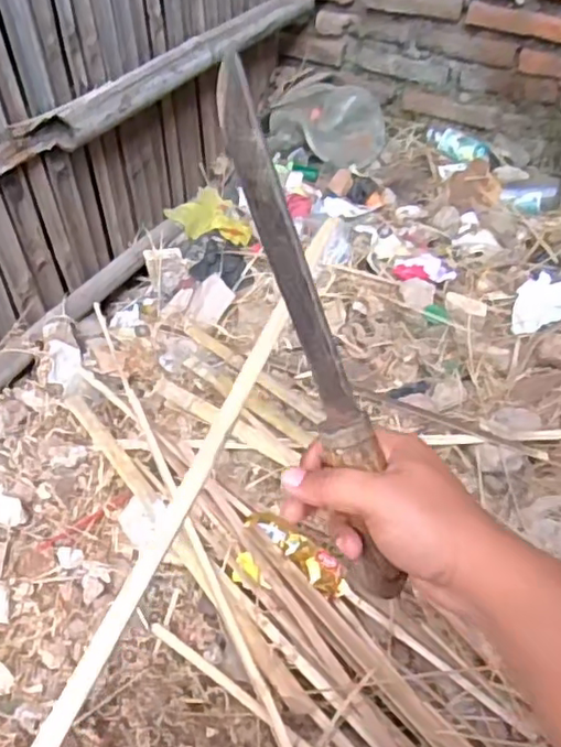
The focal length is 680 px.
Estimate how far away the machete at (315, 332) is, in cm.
39.8
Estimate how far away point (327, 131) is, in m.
1.47
